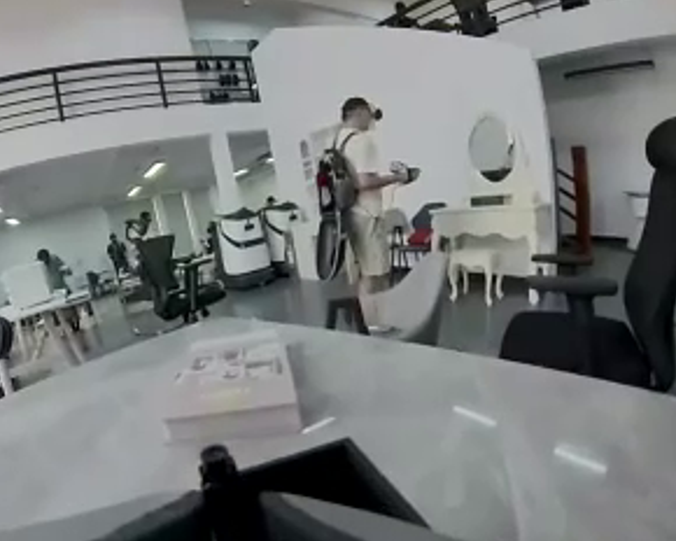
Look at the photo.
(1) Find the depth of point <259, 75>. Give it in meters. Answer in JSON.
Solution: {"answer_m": 5.40}
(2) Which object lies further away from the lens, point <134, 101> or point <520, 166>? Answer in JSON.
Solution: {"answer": "point <134, 101>"}
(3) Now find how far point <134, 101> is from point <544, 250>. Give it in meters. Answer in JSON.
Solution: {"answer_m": 5.42}
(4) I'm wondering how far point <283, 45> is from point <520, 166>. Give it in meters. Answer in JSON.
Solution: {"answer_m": 3.72}
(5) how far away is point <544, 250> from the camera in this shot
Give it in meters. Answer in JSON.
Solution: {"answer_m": 3.03}
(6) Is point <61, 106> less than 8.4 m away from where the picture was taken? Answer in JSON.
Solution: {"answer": true}
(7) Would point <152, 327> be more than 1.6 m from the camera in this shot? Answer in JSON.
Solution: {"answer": true}
